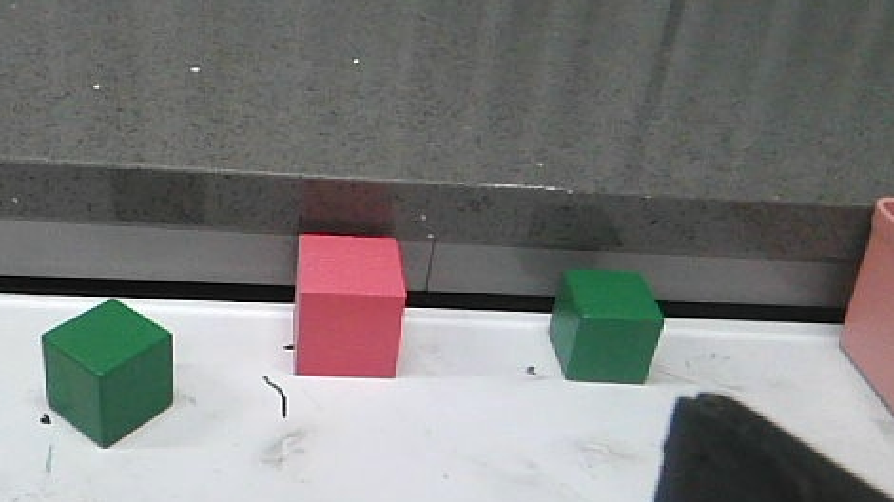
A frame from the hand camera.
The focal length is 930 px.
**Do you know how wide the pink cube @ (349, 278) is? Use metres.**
Close to 0.059 m.

